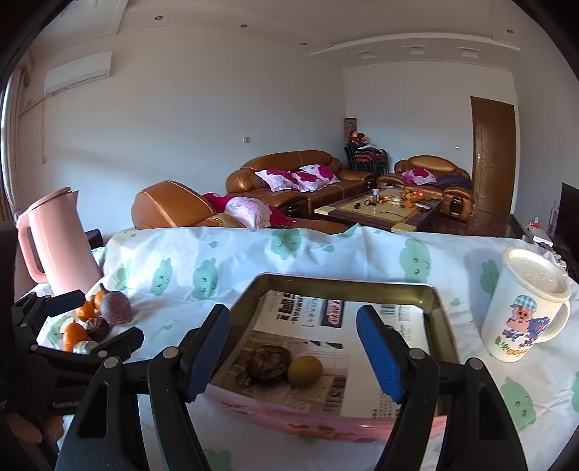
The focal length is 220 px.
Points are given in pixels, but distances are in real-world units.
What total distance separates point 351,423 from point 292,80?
3956 millimetres

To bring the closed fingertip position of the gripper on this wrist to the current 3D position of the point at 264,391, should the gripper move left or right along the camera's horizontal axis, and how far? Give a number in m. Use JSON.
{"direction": "left", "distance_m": 0.024}

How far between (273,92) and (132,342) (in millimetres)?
3513

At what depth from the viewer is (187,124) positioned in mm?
2037

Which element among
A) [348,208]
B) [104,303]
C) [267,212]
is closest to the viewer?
[104,303]

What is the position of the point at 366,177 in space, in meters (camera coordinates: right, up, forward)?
(1.176, 1.133, 3.251)

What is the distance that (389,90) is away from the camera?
3.168 metres

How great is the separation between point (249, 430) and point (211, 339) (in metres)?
0.112

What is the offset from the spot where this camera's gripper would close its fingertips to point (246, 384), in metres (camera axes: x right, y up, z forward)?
(-0.041, -0.083, 0.040)

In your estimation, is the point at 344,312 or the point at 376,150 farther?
the point at 376,150

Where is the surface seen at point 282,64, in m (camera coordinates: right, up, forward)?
(-0.144, 2.912, 2.599)

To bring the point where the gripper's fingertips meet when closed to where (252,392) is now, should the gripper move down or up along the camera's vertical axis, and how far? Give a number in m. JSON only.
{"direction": "down", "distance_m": 0.087}

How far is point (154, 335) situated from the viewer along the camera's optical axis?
0.221m

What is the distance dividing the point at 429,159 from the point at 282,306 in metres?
3.966

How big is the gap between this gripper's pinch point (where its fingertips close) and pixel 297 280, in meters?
0.116

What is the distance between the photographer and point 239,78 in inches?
88.48

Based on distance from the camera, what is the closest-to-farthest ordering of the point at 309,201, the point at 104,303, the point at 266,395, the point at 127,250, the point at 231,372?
the point at 266,395 < the point at 231,372 < the point at 104,303 < the point at 127,250 < the point at 309,201

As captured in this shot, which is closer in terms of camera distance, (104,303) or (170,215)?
(104,303)

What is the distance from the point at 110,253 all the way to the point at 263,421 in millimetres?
435

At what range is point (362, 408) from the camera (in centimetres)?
13.7

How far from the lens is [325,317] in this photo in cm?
23.7

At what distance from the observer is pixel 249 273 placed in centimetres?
29.2

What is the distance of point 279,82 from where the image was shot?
269.2cm

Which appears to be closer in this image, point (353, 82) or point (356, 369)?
point (356, 369)

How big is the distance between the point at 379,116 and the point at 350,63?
1.313 metres

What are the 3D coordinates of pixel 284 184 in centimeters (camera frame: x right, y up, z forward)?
(-7.6, 71.0, 235.3)

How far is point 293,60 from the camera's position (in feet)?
8.840
